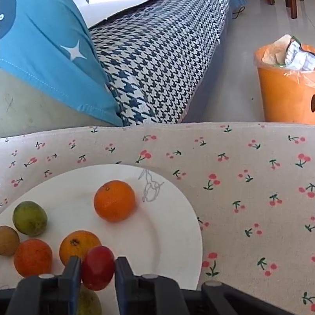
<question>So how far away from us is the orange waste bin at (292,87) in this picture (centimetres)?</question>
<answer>Around 57.7 centimetres.</answer>
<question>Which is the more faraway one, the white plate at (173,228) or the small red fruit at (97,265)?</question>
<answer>The white plate.</answer>
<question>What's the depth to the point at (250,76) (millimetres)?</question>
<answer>Around 1112 millimetres.</answer>
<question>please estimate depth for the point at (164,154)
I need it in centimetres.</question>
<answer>Around 29.0 centimetres.</answer>
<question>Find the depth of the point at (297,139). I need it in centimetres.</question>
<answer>Around 26.2 centimetres.</answer>
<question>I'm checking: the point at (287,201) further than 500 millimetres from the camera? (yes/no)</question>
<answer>No.</answer>
